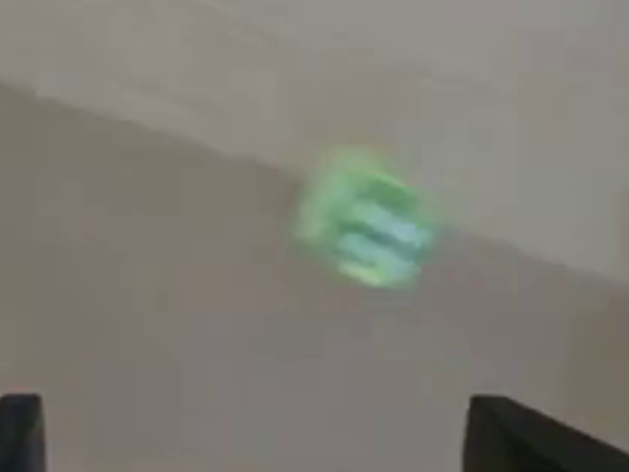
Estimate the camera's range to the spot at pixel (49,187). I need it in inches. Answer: 5.3 in
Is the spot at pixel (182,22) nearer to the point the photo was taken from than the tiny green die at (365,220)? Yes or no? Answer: yes
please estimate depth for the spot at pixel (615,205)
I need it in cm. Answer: 16.6 cm
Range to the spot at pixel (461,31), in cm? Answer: 14.5 cm
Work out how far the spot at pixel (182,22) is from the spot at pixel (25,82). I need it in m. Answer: 0.023 m
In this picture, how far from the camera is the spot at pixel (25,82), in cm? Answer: 12.8 cm
